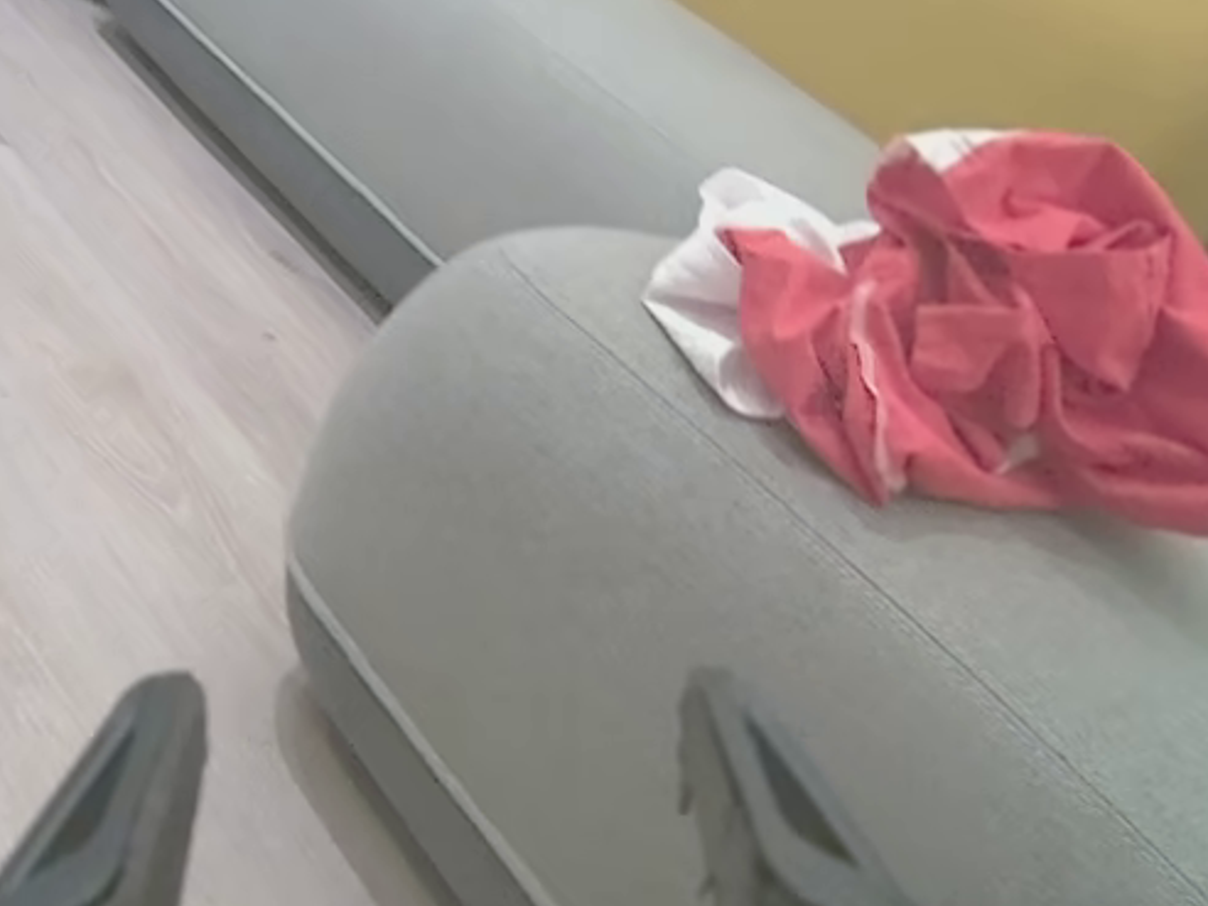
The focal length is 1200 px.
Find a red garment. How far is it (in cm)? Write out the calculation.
Position in the image: (1005, 369)
Opposite edges: (1009, 133), (1009, 507)
Size in the image = 507 - 133 = 374 px
Physical size ≈ 16.1 cm
Distance = focal length × physical size / size in the image = 1200 × 16.1 / 374 = 51.7 cm
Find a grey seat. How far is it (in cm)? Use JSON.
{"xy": [1179, 750], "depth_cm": 45.4}
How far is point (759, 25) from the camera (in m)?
1.664
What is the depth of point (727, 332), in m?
0.561
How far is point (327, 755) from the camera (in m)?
0.777
